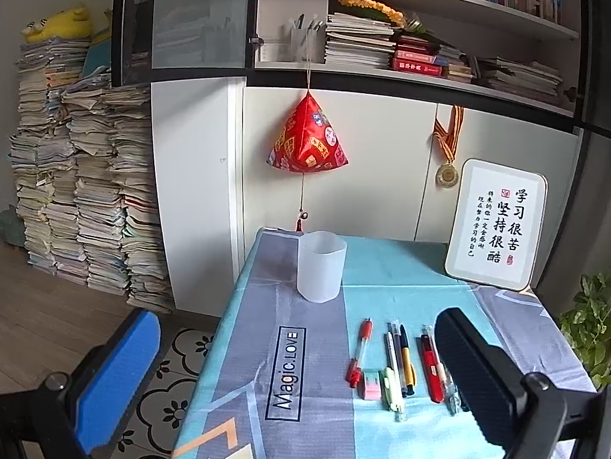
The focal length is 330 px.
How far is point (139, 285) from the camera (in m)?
1.170
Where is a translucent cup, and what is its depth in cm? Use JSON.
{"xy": [315, 264], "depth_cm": 49.7}
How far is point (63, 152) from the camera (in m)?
0.993
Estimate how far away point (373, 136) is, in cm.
84.6
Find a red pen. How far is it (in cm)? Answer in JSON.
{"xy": [429, 361], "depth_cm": 40.1}
